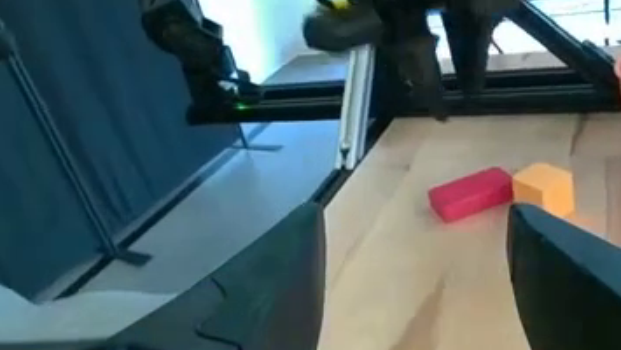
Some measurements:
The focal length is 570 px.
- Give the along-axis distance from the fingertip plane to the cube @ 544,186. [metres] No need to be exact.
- The cube @ 544,186: 0.24 m.
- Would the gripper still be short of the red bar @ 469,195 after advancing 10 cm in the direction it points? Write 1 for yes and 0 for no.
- 1
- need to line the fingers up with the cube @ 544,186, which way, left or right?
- It's right for the cube @ 544,186.
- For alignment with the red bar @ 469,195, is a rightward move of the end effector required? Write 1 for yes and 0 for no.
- 1
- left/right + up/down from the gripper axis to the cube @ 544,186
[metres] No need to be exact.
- The alignment correction needed for the cube @ 544,186 in the gripper's frame is 0.10 m right and 0.11 m down.
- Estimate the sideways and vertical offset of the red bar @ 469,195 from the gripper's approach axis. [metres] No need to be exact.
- The gripper should go 0.06 m right and 0.13 m down.
